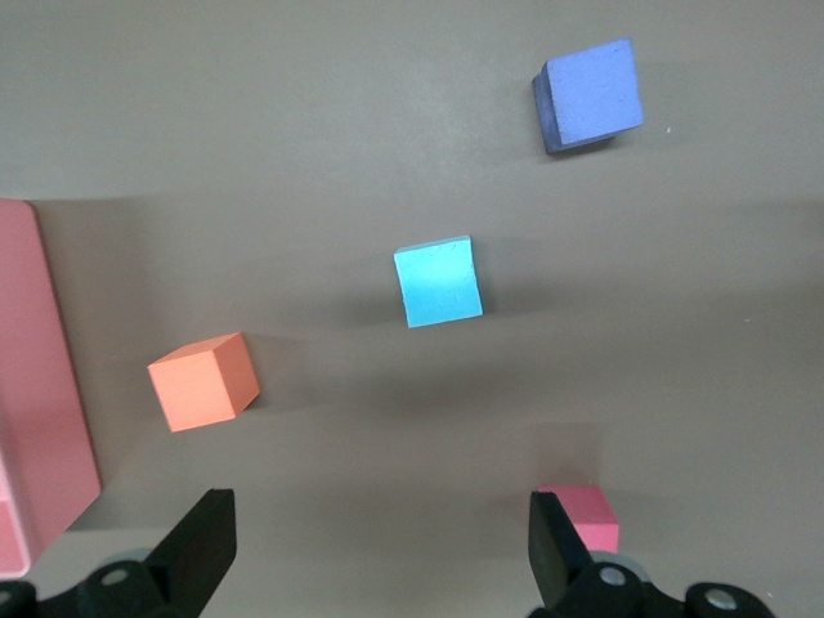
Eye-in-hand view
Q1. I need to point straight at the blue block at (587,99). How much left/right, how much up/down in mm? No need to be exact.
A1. 130 millimeters right / 196 millimeters up

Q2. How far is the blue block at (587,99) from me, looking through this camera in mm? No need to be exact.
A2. about 348 millimeters

